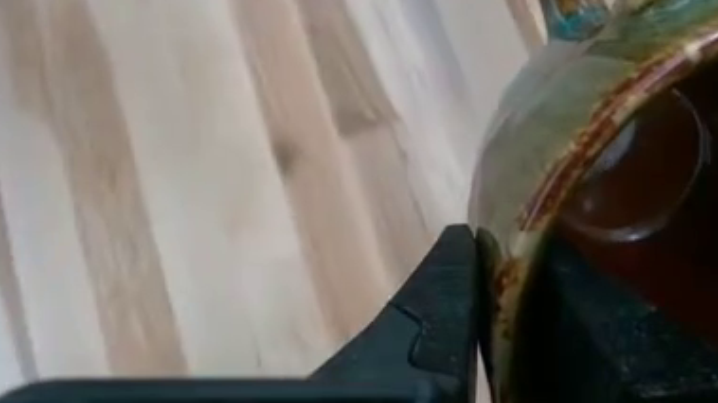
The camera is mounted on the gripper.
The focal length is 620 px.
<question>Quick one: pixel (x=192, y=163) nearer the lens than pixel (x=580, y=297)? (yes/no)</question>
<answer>No</answer>
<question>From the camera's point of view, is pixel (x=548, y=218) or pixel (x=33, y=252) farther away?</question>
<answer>Pixel (x=33, y=252)</answer>
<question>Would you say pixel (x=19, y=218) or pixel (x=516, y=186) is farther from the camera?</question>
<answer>Pixel (x=19, y=218)</answer>
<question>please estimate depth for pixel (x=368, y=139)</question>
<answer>15.6 in</answer>
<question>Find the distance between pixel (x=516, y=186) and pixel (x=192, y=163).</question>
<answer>13.9 in</answer>
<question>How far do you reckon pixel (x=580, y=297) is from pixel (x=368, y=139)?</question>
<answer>12.9 in</answer>
